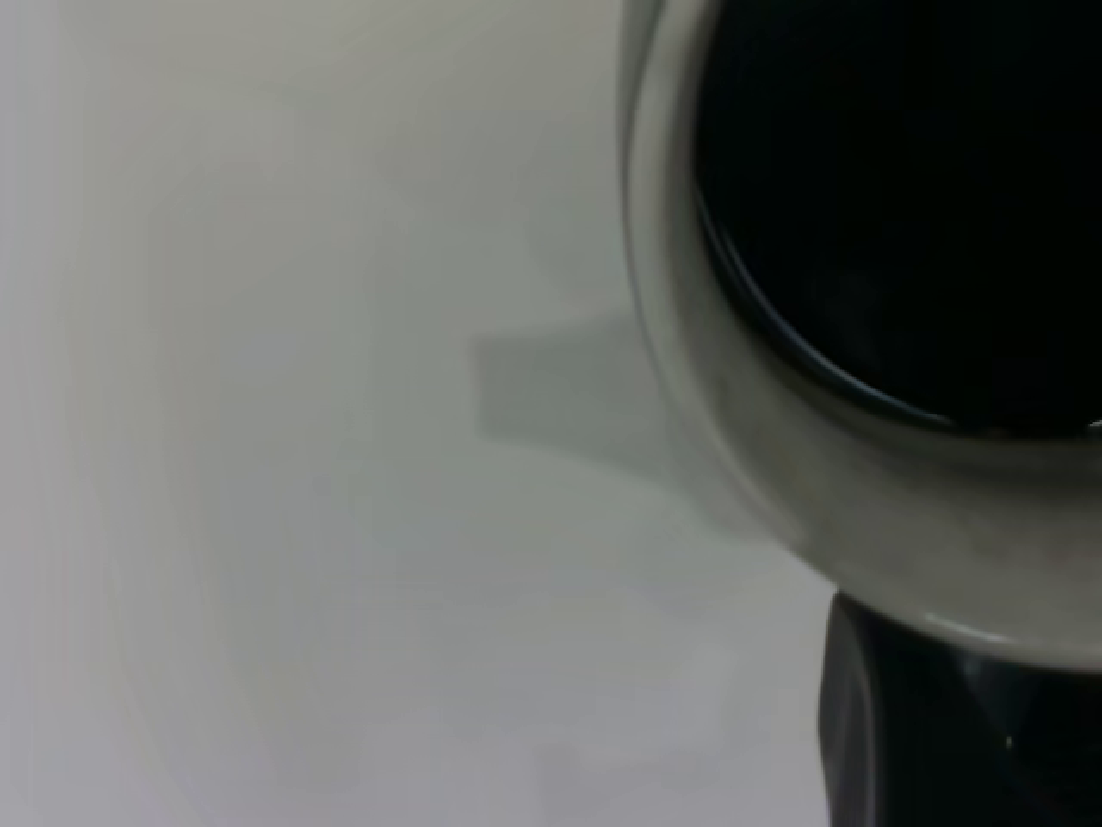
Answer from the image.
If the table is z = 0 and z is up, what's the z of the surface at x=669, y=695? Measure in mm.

~0mm

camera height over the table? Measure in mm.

~182mm

